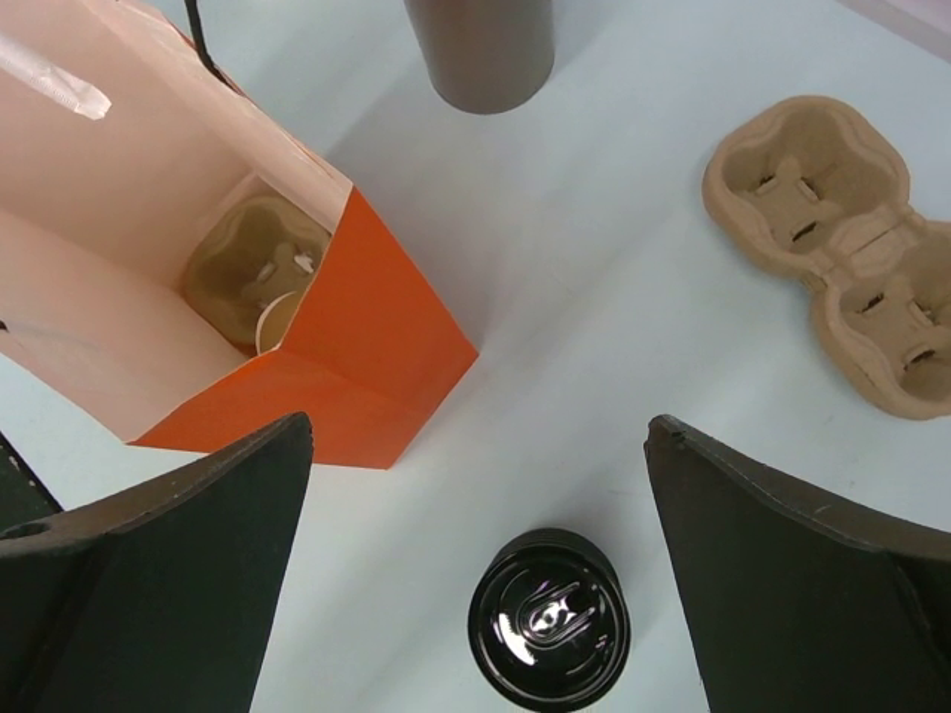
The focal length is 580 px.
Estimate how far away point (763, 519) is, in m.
0.09
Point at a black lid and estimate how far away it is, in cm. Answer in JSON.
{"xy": [550, 627], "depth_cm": 32.6}
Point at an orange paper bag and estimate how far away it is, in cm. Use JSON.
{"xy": [113, 193], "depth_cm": 35.7}
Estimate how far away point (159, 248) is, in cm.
41.4
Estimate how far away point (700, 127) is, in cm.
44.2
